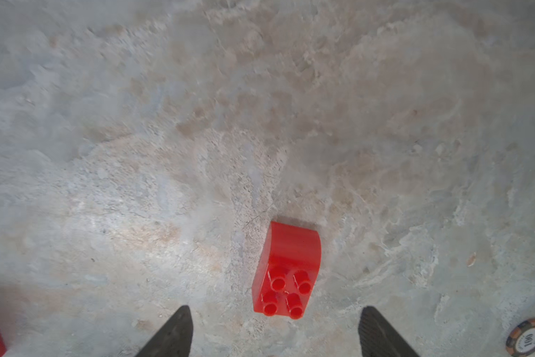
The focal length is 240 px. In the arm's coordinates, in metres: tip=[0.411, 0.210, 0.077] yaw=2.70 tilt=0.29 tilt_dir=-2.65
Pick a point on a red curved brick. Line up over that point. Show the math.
Red curved brick: pixel (286, 268)
Going straight down, the gripper lands at: (264, 253)
Error right in the image ≈ 0.012 m
Error up in the image ≈ -0.007 m
Image right, in the arm's axes = (cos(yaw), sin(yaw)) = (cos(2.70), sin(2.70)) = (-0.904, 0.427)
Image up, in the arm's axes = (-sin(yaw), cos(yaw)) = (-0.427, -0.904)
Move = error right × image right + error up × image up = 0.012 × (-0.904, 0.427) + (-0.007) × (-0.427, -0.904) = (-0.008, 0.011) m
New position = tip + move = (0.411, 0.210) + (-0.008, 0.011) = (0.403, 0.221) m
Distance to move = √((-0.008)² + 0.011²) = 0.014 m
Lined up before moving (within 0.02 m)? 0.014 < 0.02, so yes
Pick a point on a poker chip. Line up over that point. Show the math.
Poker chip: pixel (526, 337)
Going straight down, the gripper lands at: (264, 253)
Error right in the image ≈ 0.249 m
Error up in the image ≈ -0.113 m
Image right, in the arm's axes = (cos(yaw), sin(yaw)) = (cos(2.70), sin(2.70)) = (-0.904, 0.427)
Image up, in the arm's axes = (-sin(yaw), cos(yaw)) = (-0.427, -0.904)
Move = error right × image right + error up × image up = 0.249 × (-0.904, 0.427) + (-0.113) × (-0.427, -0.904) = (-0.177, 0.208) m
New position = tip + move = (0.411, 0.210) + (-0.177, 0.208) = (0.234, 0.418) m
Distance to move = √((-0.177)² + 0.208²) = 0.273 m
Lined up before moving (within 0.02 m)? 0.273 ≥ 0.02, so no
